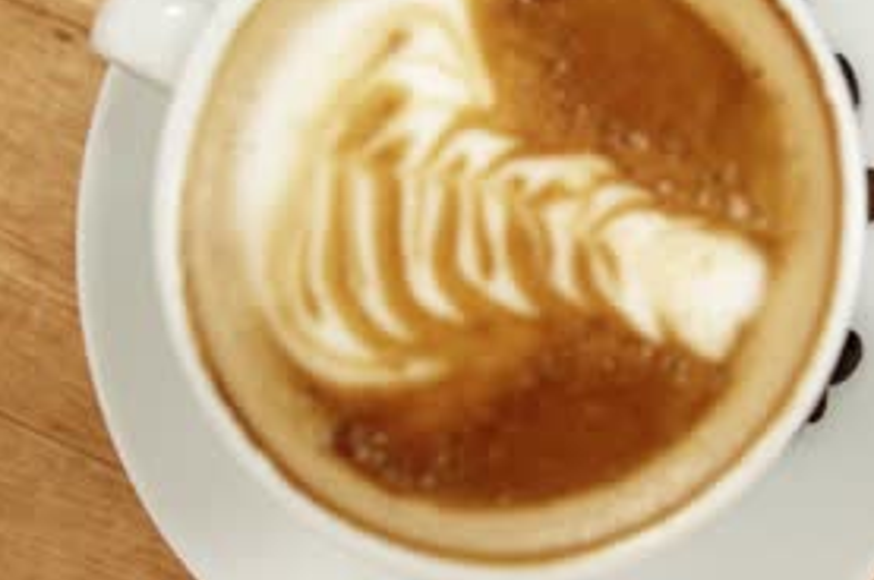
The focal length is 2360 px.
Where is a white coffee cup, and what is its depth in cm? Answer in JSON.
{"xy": [187, 70], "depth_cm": 33.0}
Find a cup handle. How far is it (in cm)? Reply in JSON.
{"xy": [149, 26], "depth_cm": 33.4}
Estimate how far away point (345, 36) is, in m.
0.33
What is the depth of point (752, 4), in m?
0.33
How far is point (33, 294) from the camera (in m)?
0.42
